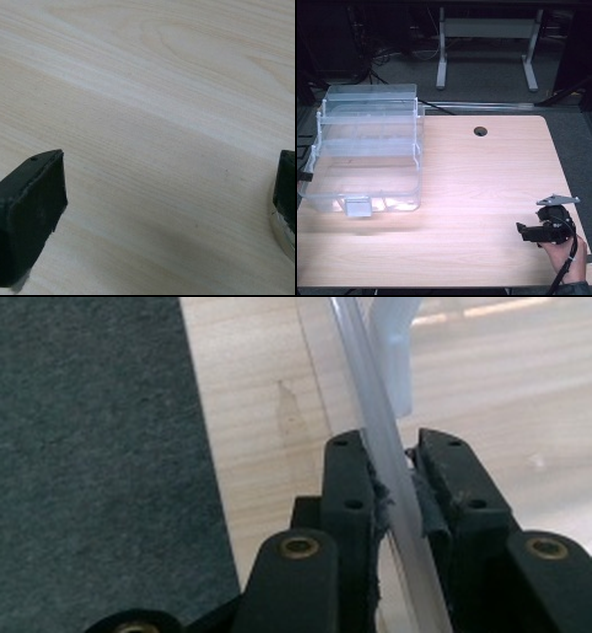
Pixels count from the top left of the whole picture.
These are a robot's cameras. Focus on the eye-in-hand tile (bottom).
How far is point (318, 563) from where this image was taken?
7.1 centimetres

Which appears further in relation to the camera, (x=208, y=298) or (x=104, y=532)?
(x=104, y=532)

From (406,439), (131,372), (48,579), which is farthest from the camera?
(131,372)

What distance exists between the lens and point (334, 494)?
0.085 metres

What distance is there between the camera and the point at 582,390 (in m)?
0.184

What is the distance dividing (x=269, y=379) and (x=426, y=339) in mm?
64

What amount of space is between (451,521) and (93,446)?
2.732ft

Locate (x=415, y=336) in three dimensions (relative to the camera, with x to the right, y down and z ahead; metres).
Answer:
(0.048, -0.051, 0.189)

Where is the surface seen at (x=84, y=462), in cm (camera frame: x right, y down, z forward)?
(-33.8, -0.5, 83.1)

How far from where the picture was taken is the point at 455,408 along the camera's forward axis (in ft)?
0.605

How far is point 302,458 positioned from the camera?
0.183 meters

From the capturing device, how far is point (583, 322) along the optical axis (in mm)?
188

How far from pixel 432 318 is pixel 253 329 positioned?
0.236ft

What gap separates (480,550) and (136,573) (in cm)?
78.9

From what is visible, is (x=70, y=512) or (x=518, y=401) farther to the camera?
(x=70, y=512)

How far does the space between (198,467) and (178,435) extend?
0.064 meters

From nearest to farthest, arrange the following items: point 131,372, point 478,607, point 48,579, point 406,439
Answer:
point 478,607 → point 406,439 → point 48,579 → point 131,372

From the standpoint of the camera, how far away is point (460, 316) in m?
0.190

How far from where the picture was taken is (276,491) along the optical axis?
181mm

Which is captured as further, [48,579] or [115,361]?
[115,361]

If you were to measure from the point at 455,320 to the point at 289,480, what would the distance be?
0.093 meters

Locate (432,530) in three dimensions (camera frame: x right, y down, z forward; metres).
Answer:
(0.024, 0.011, 0.082)

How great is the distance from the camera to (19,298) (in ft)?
2.884
